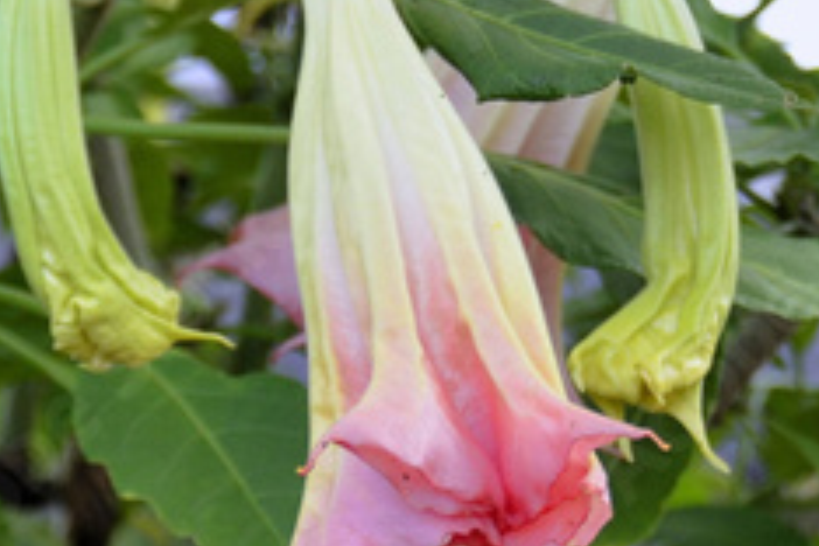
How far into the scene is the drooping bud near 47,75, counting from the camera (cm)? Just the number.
70.6

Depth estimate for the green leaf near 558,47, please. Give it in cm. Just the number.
75.3

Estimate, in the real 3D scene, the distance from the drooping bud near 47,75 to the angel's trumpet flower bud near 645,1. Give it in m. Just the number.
0.154

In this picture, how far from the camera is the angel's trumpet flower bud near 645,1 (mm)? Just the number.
749

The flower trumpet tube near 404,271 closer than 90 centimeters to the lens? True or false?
true

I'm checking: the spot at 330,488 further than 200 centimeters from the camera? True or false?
false

